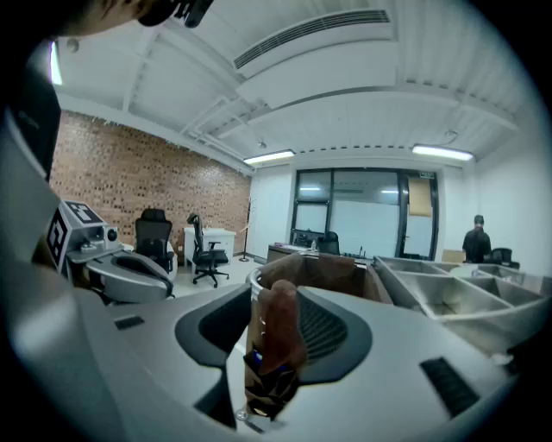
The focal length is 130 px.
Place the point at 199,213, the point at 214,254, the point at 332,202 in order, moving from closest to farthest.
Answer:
1. the point at 214,254
2. the point at 199,213
3. the point at 332,202

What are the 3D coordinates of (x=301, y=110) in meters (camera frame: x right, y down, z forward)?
(0.418, -1.729, 1.696)

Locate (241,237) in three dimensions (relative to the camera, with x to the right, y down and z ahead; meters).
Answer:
(-1.025, 0.550, 3.813)

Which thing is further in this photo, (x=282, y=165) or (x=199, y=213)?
(x=282, y=165)

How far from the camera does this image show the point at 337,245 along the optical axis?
2.115 meters

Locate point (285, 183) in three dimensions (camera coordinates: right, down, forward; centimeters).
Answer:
(28.4, -95.8, 336.7)

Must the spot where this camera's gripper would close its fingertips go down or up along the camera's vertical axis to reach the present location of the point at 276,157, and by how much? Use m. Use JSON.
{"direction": "up", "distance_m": 1.306}

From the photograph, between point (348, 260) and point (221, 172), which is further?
point (221, 172)

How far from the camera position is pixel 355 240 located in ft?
8.883

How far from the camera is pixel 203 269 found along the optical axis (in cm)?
212.6

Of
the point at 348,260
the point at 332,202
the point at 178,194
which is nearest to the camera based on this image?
the point at 348,260

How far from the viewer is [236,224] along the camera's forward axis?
3668 mm

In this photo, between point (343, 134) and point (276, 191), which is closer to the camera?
point (343, 134)

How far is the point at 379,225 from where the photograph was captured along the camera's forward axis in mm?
2470

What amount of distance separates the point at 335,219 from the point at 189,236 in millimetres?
3275

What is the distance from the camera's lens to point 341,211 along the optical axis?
9.551ft

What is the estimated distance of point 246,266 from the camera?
10.262 ft

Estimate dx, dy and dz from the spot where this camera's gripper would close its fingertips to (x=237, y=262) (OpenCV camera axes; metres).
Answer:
(-0.997, 1.083, 3.207)

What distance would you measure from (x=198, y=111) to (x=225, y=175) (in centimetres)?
168.5

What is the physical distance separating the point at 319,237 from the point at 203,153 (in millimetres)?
2944

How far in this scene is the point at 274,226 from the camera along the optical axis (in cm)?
345.6

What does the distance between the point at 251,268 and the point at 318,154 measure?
10.562 feet

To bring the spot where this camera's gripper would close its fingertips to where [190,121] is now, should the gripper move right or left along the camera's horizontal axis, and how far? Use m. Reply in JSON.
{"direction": "left", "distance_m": 1.598}

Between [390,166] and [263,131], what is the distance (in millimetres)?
2920

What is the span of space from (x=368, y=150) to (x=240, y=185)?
3.391 metres

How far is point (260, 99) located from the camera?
1537mm

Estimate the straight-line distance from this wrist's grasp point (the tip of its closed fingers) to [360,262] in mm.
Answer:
507
